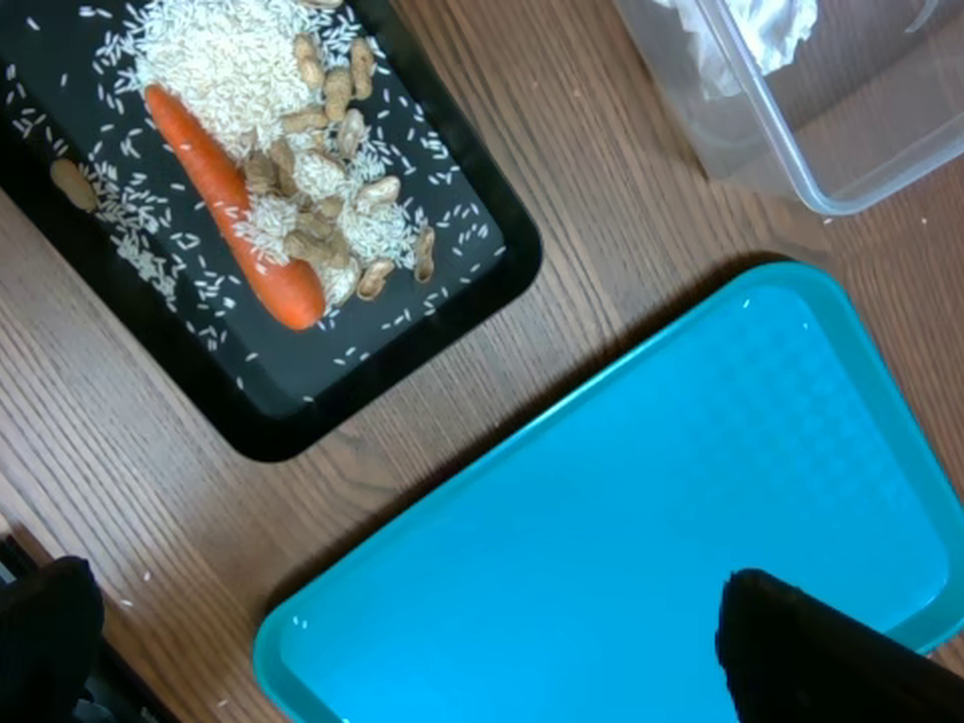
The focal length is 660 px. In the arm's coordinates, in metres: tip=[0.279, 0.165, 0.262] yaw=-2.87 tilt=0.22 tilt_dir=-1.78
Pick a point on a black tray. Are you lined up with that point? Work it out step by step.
Black tray: pixel (278, 382)
Going straight down, the gripper lands at: (360, 299)
Gap right in the picture: about -0.045 m
Gap up in the picture: about -0.047 m
Picture right, in the arm's axes = (cos(yaw), sin(yaw)) = (cos(-2.87), sin(-2.87)) = (-0.963, -0.268)
Picture up, in the arm's axes = (-sin(yaw), cos(yaw)) = (0.268, -0.963)
Move = gap right * picture right + gap up * picture up = -0.045 * (-0.963, -0.268) + (-0.047) * (0.268, -0.963) = (0.031, 0.057) m
New position = tip + move = (0.279, 0.165) + (0.031, 0.057) = (0.310, 0.222) m
Length of the move = sqrt(0.031^2 + 0.057^2) = 0.065 m
Lined up (within 0.02 m)? 0.065 >= 0.02, so no
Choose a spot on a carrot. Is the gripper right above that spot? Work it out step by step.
Carrot: pixel (286, 284)
Going straight down, the gripper lands at: (360, 299)
Gap right in the picture: about -0.036 m
Gap up in the picture: about 0.011 m
Picture right, in the arm's axes = (cos(yaw), sin(yaw)) = (cos(-2.87), sin(-2.87)) = (-0.963, -0.268)
Picture up, in the arm's axes = (-sin(yaw), cos(yaw)) = (0.268, -0.963)
Move = gap right * picture right + gap up * picture up = -0.036 * (-0.963, -0.268) + 0.011 * (0.268, -0.963) = (0.038, -0.001) m
New position = tip + move = (0.279, 0.165) + (0.038, -0.001) = (0.317, 0.164) m
Length of the move = sqrt(0.038^2 + (-0.001)^2) = 0.038 m
Lined up (within 0.02 m)? 0.038 >= 0.02, so no
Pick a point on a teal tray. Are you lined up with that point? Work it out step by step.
Teal tray: pixel (519, 609)
Going straight down, the gripper lands at: (360, 299)
Gap right in the picture: about 0.099 m
Gap up in the picture: about -0.201 m
Picture right, in the arm's axes = (cos(yaw), sin(yaw)) = (cos(-2.87), sin(-2.87)) = (-0.963, -0.268)
Picture up, in the arm's axes = (-sin(yaw), cos(yaw)) = (0.268, -0.963)
Move = gap right * picture right + gap up * picture up = 0.099 * (-0.963, -0.268) + (-0.201) * (0.268, -0.963) = (-0.149, 0.167) m
New position = tip + move = (0.279, 0.165) + (-0.149, 0.167) = (0.130, 0.332) m
Length of the move = sqrt((-0.149)^2 + 0.167^2) = 0.224 m
Lined up (within 0.02 m)? 0.224 >= 0.02, so no
